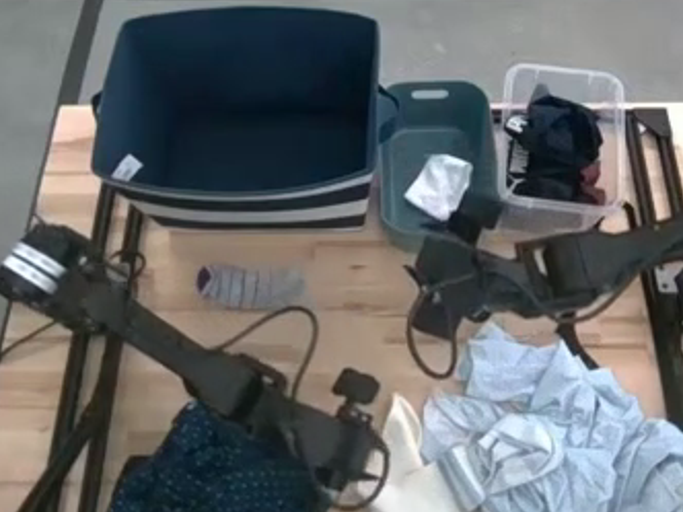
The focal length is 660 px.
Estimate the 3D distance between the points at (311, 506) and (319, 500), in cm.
1.2
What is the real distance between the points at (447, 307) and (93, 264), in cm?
41.2
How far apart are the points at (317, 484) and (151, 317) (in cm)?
30.2
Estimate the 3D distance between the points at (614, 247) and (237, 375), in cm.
43.7
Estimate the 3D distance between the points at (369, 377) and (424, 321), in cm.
10.7
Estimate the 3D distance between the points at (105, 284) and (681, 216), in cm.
59.2
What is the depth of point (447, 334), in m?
0.824
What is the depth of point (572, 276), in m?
0.686
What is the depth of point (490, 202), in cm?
81.5
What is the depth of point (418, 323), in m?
0.806
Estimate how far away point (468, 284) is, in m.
0.686
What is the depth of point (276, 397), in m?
0.747
